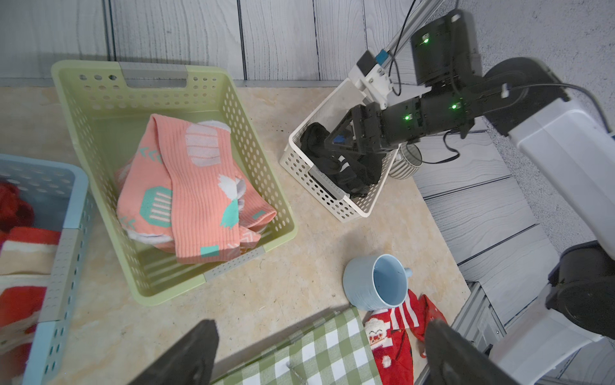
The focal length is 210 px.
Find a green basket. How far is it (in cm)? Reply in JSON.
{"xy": [112, 94], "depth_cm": 30.2}
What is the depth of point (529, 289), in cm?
61.0
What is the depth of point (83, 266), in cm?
26.5
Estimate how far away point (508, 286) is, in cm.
64.6
